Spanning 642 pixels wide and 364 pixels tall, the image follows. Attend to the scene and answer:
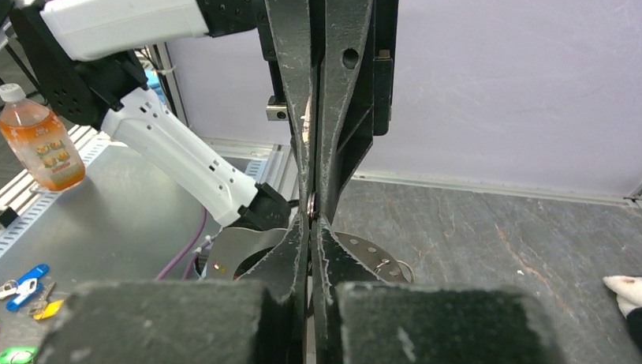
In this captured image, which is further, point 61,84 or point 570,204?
point 570,204

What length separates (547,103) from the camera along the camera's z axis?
2.089 ft

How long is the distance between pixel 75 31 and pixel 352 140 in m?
0.299

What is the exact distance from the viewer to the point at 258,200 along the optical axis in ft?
1.498

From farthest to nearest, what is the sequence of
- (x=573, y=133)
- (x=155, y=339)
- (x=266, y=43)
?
(x=573, y=133) → (x=266, y=43) → (x=155, y=339)

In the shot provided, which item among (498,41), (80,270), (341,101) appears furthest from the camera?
(498,41)

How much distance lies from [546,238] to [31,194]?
970mm

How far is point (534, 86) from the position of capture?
61.9cm

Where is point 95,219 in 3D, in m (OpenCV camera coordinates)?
(-0.409, 0.069, 0.607)

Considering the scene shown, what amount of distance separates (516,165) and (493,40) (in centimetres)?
29.3

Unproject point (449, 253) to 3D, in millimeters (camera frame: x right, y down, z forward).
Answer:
(220, 122, 584)

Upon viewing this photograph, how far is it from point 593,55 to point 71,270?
0.921 meters

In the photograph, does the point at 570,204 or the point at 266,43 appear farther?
the point at 570,204

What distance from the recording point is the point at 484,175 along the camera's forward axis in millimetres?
769

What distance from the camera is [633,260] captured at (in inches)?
23.03

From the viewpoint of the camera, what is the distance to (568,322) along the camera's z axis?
0.501 meters

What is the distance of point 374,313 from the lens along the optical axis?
0.102ft

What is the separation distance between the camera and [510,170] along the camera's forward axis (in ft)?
2.463

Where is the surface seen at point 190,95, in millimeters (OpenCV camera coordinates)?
(-278, -184, 718)

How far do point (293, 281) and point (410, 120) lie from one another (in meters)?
0.668

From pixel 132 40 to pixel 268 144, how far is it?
481 mm

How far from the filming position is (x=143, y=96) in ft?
1.296

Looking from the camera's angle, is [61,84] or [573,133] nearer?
[61,84]
